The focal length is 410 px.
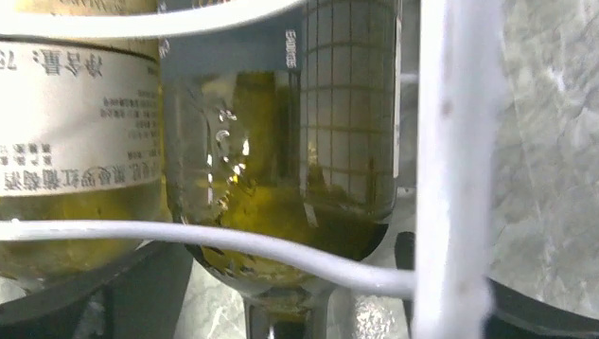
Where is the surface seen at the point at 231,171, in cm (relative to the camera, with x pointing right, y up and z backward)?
(-1.7, -0.1, -10.6)

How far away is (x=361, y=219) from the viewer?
11.1 cm

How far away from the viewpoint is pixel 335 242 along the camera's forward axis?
0.110m

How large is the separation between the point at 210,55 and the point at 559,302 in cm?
15.9

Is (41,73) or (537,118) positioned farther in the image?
(537,118)

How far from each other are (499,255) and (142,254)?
0.442 ft

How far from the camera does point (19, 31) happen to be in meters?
0.122

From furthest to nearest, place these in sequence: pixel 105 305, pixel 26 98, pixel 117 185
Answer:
pixel 117 185
pixel 26 98
pixel 105 305

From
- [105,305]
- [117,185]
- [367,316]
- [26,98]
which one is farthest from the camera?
[367,316]

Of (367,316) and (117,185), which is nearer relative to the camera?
(117,185)

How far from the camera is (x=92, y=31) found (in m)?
0.124

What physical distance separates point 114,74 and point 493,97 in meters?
0.140

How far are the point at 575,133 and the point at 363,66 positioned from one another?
10.2 centimetres

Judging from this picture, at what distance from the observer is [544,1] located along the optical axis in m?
0.154

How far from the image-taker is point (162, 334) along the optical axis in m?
0.117

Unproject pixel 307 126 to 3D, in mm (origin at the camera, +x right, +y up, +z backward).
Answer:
(2, 11, -104)

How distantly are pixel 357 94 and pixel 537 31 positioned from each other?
0.317 feet

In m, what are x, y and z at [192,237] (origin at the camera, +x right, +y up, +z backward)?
(-0.027, -0.017, -0.102)

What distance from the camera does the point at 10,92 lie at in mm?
123

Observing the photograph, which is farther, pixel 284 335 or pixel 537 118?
pixel 537 118

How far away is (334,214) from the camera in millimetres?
108

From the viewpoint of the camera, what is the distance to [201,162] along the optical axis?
0.108m

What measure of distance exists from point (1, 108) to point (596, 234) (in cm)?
20.9
